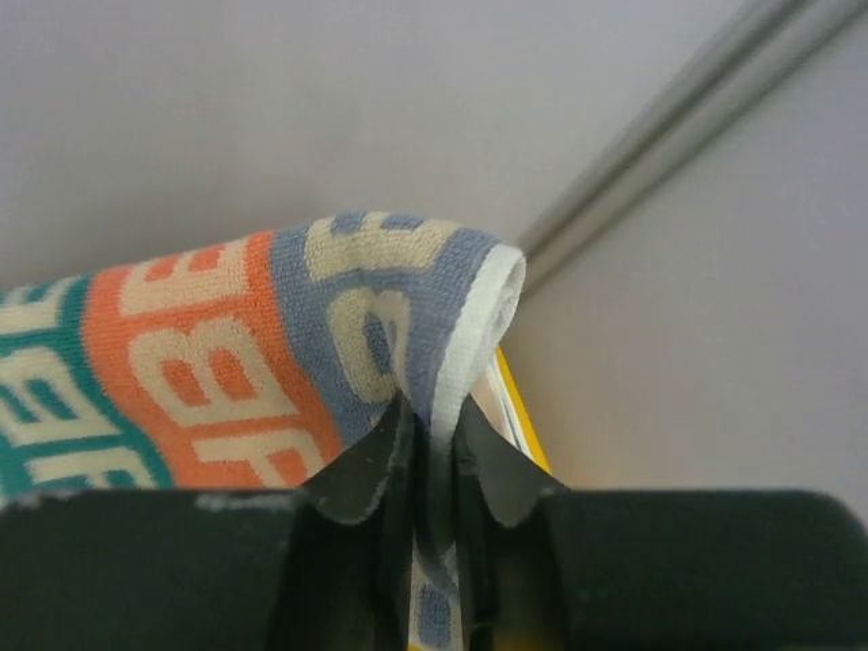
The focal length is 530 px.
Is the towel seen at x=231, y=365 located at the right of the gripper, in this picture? no
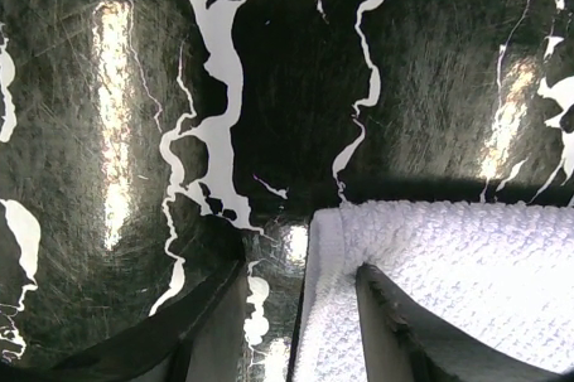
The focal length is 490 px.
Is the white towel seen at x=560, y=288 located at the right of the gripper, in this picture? yes
